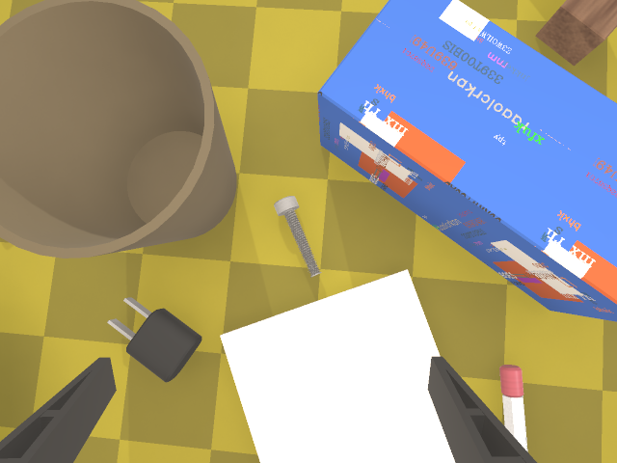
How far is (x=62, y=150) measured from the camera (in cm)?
16.8

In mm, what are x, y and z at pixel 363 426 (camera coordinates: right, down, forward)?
(26, 91, 192)

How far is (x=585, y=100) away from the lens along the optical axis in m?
0.14

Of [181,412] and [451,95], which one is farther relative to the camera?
[181,412]

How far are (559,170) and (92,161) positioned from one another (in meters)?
0.19

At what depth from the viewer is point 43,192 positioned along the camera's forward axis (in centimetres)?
15.4

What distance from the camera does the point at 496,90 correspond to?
0.14 meters

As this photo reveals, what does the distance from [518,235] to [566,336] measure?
8.9cm

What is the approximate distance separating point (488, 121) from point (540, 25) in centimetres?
11.1

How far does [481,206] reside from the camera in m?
0.14

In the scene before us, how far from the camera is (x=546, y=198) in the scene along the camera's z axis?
141 millimetres

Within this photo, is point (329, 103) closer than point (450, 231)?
Yes

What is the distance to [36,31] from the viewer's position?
0.443ft

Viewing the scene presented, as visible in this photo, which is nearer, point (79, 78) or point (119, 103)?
point (79, 78)

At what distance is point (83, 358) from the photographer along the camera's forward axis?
0.21m

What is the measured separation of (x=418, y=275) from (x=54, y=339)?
0.608 feet

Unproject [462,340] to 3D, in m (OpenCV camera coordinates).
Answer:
(0.074, 0.052, 0.198)

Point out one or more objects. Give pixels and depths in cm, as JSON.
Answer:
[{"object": "tile", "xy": [341, 379], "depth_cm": 19.5}, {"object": "box", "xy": [484, 148], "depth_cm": 14.4}, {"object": "cup", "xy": [106, 131], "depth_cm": 18.7}, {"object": "charger", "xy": [159, 340], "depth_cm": 18.8}, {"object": "cube", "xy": [579, 27], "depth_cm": 18.9}, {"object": "bolt", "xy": [296, 229], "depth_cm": 19.9}]
